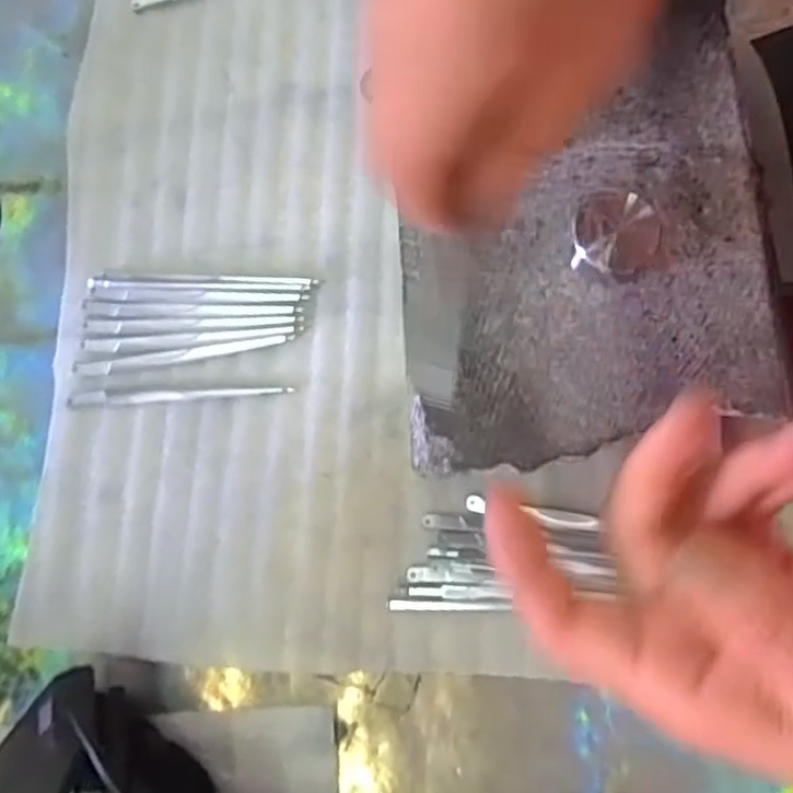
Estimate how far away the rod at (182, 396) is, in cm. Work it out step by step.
Edge pixels: (67, 400), (294, 389)
True size ≈ 10.9 cm
Size in the image = √((294 − 67)² + (400 − 389)²) = 227 px
Focal length ≈ 730 px
Depth = focal length × true size / size in the image = 730 × 10.9 / 227 = 35.1 cm
